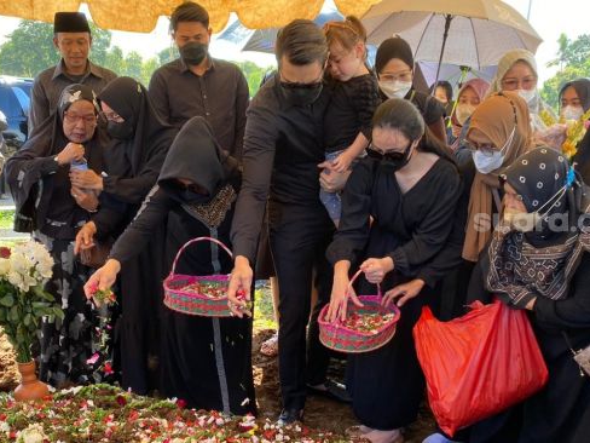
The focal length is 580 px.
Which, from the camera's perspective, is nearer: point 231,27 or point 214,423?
point 214,423

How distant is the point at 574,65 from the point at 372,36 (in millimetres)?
34666

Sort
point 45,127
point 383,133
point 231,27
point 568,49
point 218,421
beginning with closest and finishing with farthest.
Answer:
1. point 218,421
2. point 383,133
3. point 45,127
4. point 231,27
5. point 568,49

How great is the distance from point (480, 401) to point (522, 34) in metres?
2.92

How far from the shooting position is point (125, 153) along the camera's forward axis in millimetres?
2918

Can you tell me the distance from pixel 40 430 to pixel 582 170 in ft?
8.23

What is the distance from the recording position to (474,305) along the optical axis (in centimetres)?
244

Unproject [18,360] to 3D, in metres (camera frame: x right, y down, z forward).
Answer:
(-1.09, 0.55, 2.26)

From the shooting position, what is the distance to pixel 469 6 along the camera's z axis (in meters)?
3.32

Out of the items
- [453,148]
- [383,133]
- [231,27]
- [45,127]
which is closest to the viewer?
[383,133]

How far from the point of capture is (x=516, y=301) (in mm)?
2257

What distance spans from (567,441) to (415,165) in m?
1.26

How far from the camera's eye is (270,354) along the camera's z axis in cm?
394

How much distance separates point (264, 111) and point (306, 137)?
0.78ft

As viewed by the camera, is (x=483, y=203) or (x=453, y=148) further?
(x=453, y=148)

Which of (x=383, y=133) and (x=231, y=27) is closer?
(x=383, y=133)

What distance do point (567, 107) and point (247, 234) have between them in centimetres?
263

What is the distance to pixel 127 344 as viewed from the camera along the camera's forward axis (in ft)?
10.1

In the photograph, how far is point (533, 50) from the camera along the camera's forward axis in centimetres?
409

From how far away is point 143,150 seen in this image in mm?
2929

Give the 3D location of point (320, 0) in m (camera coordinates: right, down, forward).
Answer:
(0.17, -1.44, 3.80)

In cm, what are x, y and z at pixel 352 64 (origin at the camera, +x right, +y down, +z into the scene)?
(27, -73, 271)

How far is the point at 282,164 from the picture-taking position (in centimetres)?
286
